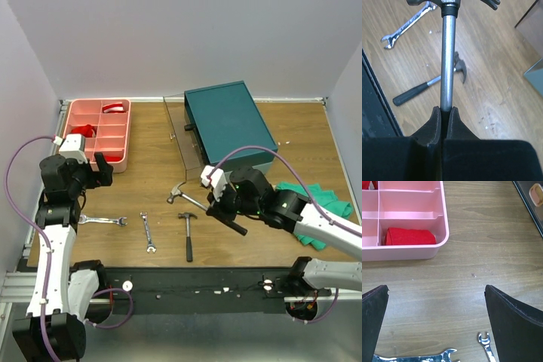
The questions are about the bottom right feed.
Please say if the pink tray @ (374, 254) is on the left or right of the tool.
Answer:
left
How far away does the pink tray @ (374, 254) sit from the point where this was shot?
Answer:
0.295 m
